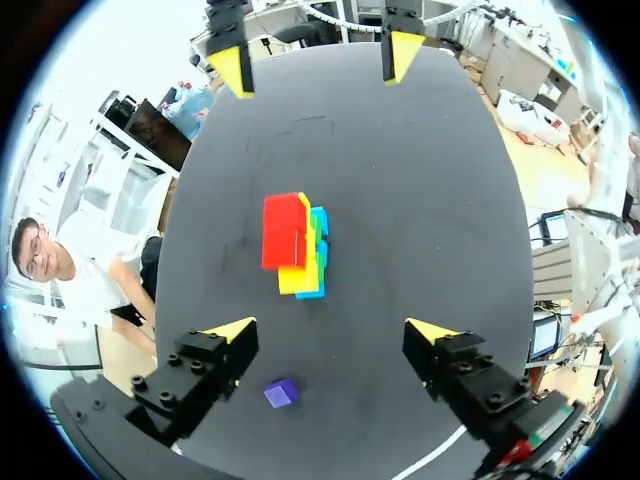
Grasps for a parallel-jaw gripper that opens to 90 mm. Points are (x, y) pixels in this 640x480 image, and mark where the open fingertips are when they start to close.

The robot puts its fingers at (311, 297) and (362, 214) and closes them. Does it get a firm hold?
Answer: No

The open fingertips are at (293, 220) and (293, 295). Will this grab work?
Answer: No

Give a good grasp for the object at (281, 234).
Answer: [[267, 284], [318, 205]]

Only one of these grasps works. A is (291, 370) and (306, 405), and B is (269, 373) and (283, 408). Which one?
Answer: B

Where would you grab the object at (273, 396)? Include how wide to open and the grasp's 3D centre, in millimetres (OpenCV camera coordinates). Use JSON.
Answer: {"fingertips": [[258, 378], [311, 401]], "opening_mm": 81, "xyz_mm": [-63, 201, 234]}

